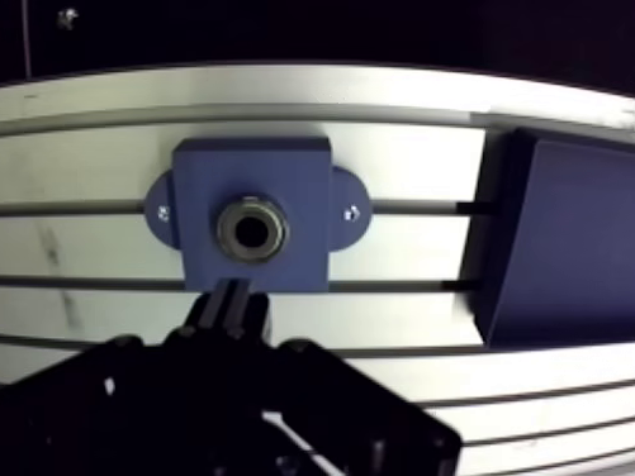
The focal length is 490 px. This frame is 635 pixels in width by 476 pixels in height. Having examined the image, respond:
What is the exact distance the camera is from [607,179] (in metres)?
0.246

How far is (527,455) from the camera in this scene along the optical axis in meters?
0.361

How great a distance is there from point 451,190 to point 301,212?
0.084m

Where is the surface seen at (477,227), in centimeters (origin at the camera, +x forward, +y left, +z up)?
(26.4, -9.0, 0.6)

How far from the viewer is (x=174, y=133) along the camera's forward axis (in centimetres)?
23.7

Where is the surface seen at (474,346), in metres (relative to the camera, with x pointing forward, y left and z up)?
(0.309, -0.106, -0.072)

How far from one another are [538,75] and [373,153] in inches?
4.03

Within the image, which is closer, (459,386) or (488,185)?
(488,185)

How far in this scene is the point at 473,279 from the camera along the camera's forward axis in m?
0.279

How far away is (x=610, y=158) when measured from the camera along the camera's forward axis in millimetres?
241

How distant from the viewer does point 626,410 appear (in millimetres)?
347

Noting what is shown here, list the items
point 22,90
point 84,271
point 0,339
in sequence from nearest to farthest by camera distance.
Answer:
point 22,90, point 84,271, point 0,339

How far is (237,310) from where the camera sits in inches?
5.95

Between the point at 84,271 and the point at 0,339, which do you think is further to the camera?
the point at 0,339

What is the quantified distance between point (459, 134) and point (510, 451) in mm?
275

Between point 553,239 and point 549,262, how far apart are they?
0.015 metres

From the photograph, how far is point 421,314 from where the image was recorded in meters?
0.290

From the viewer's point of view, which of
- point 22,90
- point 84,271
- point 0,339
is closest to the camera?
point 22,90

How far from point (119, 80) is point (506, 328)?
0.261 m

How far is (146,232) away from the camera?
261 millimetres

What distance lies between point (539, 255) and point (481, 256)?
36 mm

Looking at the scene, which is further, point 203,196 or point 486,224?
point 486,224

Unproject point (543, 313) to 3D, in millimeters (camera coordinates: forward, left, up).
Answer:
(284, -144, -47)
